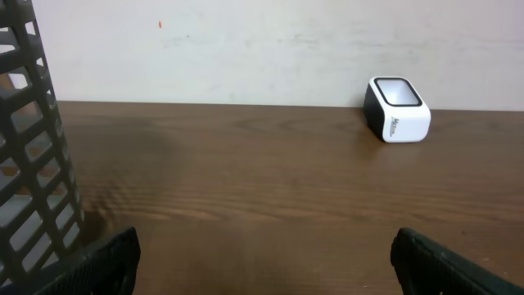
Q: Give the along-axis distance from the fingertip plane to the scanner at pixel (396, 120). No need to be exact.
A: 362 millimeters forward.
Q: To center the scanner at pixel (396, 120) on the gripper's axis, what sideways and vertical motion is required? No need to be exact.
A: You'd move 229 millimeters to the right and 87 millimeters down.
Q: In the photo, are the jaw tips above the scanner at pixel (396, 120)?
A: No.
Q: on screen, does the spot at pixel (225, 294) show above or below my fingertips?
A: The spot at pixel (225, 294) appears below the fingertips in the picture.
